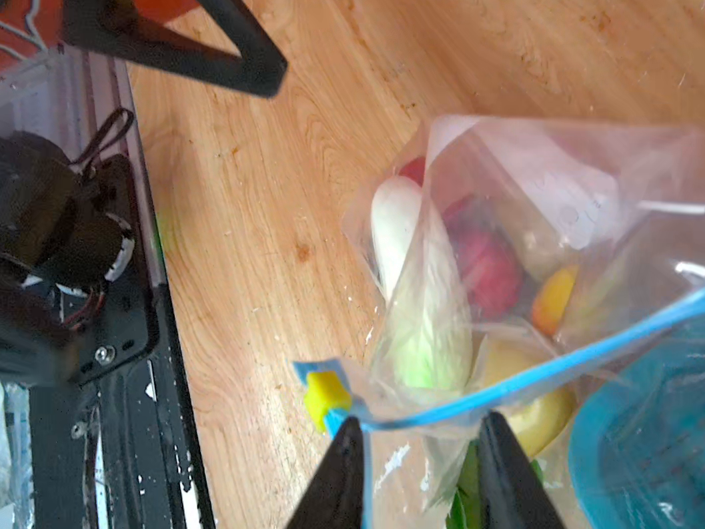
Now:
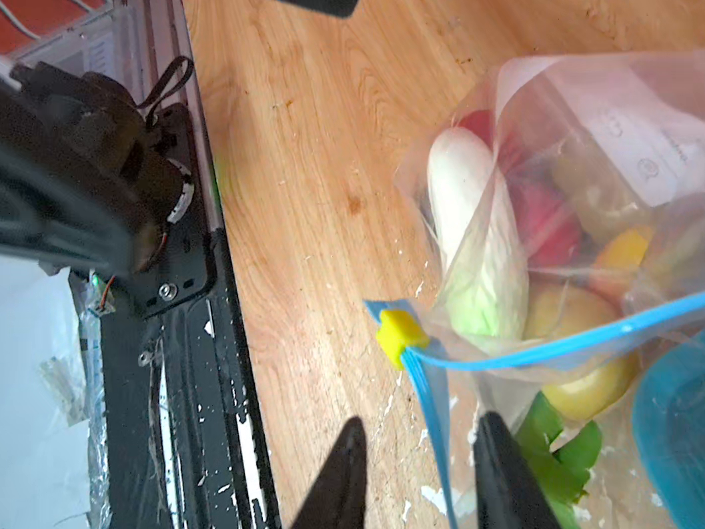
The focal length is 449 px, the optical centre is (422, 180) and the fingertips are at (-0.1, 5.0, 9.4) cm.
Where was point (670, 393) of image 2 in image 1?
[600, 428]
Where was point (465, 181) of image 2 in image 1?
[405, 231]
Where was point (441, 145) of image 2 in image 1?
[383, 194]
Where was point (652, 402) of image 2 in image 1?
[584, 439]
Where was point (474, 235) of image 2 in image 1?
[416, 284]
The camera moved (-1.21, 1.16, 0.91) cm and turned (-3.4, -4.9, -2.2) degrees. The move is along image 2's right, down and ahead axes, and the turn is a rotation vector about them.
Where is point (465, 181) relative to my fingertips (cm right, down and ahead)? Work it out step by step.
In image 1: (405, 231)
Lens distortion: small, but non-square pixels can throw off triangulation
Depth ~ 26.1 cm
Right of the camera = (x - centre x) * depth / focal length = (465 - 422) * 26.1 / 449 = 2.5 cm
Down from the camera = (y - centre y) * depth / focal length = (181 - 180) * 26.1 / 449 = 0.1 cm
Offset = (right, down, depth) - fingertips = (2.5, 0.1, 26.1) - (-0.1, 5.0, 9.4) = (2.6, -4.9, 16.7) cm
If I closed now, would that point be between the fingertips? no
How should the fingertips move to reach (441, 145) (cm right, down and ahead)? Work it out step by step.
In image 1: (383, 194)
Lens distortion: small, but non-square pixels can throw off triangulation
Depth ~ 27.9 cm
Right of the camera = (x - centre x) * depth / focal length = (441 - 422) * 27.9 / 449 = 1.2 cm
Down from the camera = (y - centre y) * depth / focal length = (145 - 180) * 27.9 / 449 = -2.2 cm
Offset = (right, down, depth) - fingertips = (1.2, -2.2, 27.9) - (-0.1, 5.0, 9.4) = (1.3, -7.2, 18.5) cm
If I closed now, would that point be between the fingertips? no
